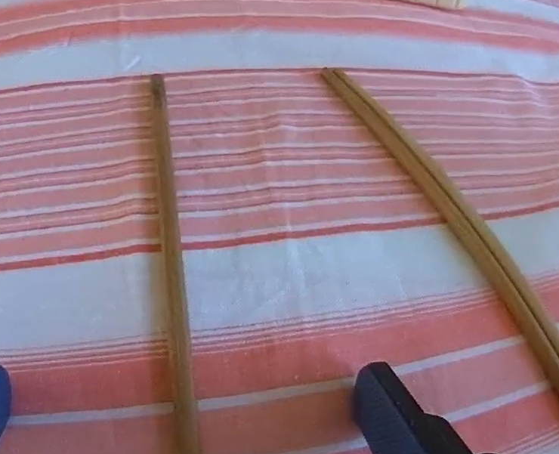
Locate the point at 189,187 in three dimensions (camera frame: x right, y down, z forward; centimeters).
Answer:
(-2.8, -1.2, 14.3)

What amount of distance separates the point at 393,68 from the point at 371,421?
0.15m

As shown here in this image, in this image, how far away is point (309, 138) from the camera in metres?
0.16

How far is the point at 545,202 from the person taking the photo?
0.17 m

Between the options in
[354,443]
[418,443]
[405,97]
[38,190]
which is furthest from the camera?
[405,97]

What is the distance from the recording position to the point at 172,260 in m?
0.13

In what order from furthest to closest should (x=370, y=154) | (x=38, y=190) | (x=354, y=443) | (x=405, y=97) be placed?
(x=405, y=97) → (x=370, y=154) → (x=38, y=190) → (x=354, y=443)

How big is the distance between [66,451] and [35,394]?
17 millimetres

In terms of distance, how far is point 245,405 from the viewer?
10.9cm

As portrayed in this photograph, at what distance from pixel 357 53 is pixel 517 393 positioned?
153 millimetres

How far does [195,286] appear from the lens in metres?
0.12

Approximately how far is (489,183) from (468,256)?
39 millimetres

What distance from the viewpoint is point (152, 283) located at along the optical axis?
0.403 ft

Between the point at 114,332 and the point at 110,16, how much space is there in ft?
0.50

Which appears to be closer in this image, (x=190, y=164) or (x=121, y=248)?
(x=121, y=248)

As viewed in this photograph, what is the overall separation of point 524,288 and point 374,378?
0.07 metres

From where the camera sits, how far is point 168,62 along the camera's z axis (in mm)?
177

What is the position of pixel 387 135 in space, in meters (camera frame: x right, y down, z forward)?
(0.041, -0.034, 0.169)

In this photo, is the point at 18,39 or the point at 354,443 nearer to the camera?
the point at 354,443

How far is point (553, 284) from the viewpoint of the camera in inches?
5.77

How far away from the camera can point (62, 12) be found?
0.19 metres

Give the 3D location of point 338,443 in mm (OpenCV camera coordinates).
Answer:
(17, 53, 107)

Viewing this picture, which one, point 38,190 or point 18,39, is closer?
point 38,190
